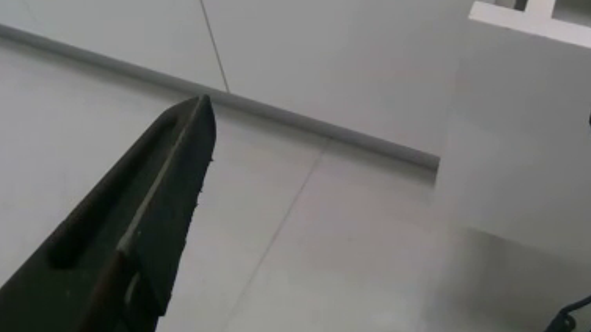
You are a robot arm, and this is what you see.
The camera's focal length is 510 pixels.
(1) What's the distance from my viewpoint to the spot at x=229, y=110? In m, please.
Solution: ~0.908 metres
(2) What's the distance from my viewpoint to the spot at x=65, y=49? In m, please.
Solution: ~1.018 metres
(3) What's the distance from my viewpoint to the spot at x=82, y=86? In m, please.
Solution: ~0.977 metres
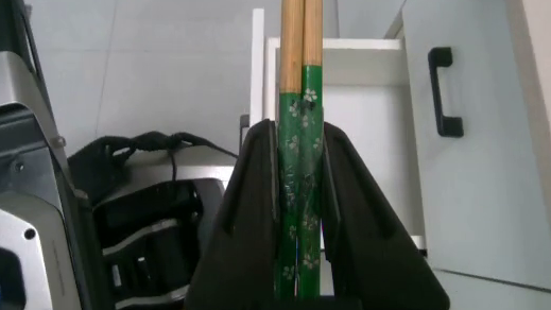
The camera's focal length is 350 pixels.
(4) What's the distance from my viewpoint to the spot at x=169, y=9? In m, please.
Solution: ~1.140 metres
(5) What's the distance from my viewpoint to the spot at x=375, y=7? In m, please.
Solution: ~0.624 metres
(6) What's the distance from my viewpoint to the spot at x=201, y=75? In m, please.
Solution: ~1.080 metres
